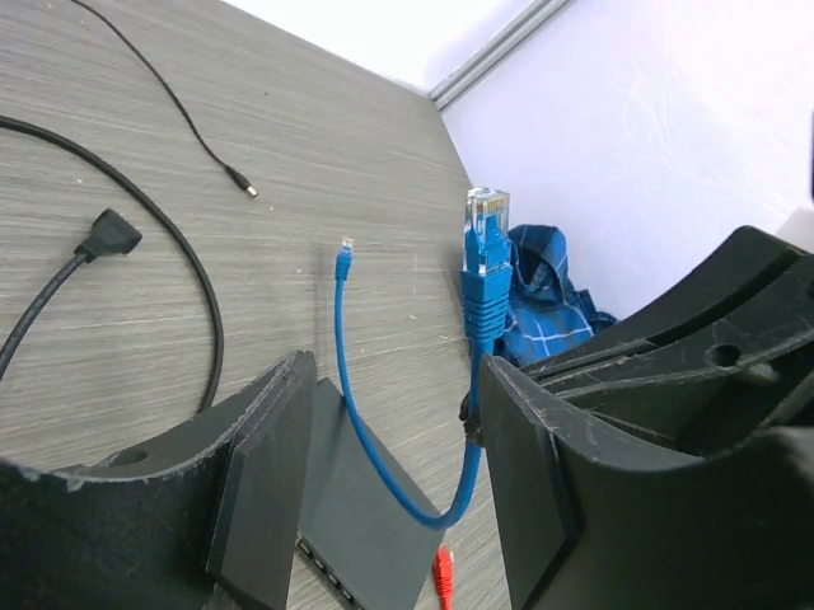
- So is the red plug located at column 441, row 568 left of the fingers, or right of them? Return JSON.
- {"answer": "right"}
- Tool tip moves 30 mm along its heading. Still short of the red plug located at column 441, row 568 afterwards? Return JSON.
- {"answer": false}
